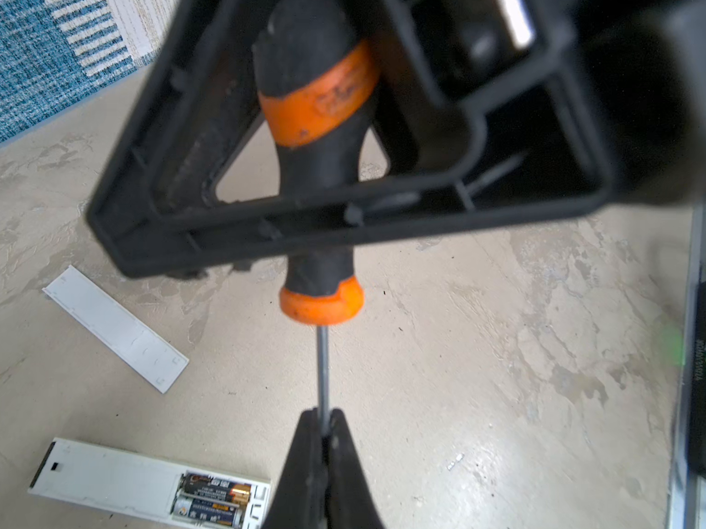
Of the spot at (4, 159) and the spot at (554, 94), the more remote from the camera is the spot at (4, 159).
The actual distance between the spot at (4, 159) and the spot at (682, 415) is close to 72.2 centimeters.
Depth-wise, of the spot at (682, 415) and the spot at (27, 283), the nearer is the spot at (27, 283).
The spot at (36, 130) sits 33.1 centimeters from the camera.
The straight-line distance between the spot at (27, 283) and the spot at (36, 130) is 20.6 centimeters.
The camera's distance to the spot at (209, 466) comes out to 22.2 centimeters.
The image puts the spot at (358, 483) at a depth of 6.8 centimeters.
